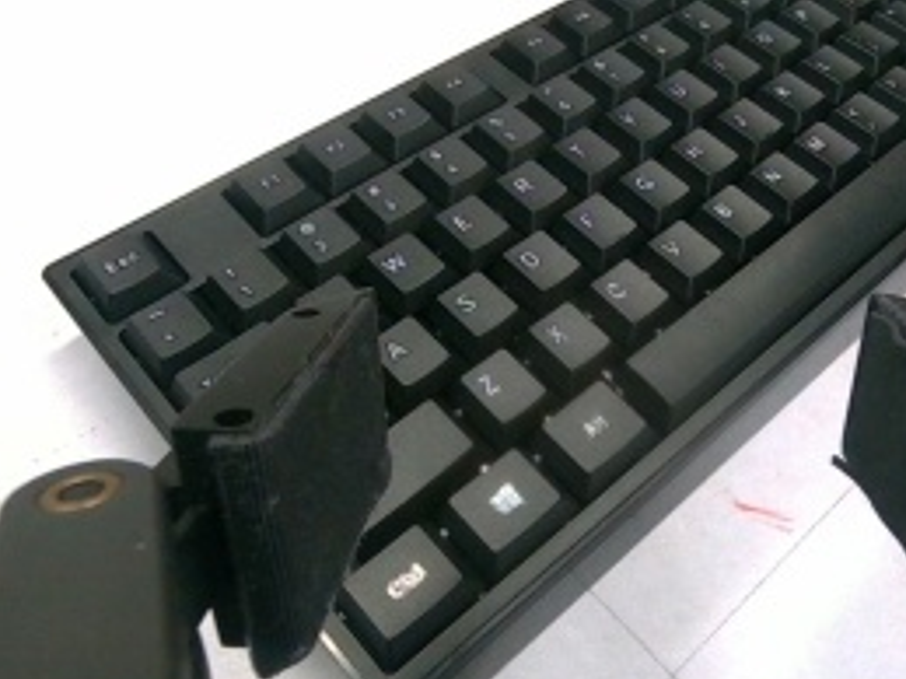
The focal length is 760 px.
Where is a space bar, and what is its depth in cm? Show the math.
Pixel: (722, 334)
Edges: (761, 255), (809, 311)
Apparent size = √((809 - 761)² + (311 - 255)²) = 74 px
Physical size ≈ 1.7 cm
Distance from the camera = focal length × physical size / apparent size = 760 × 1.7 / 74 = 17.5 cm
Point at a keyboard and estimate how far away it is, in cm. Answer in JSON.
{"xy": [620, 201], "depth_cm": 18.7}
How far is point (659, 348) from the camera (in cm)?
16.3
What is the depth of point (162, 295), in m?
0.17
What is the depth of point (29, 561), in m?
0.07
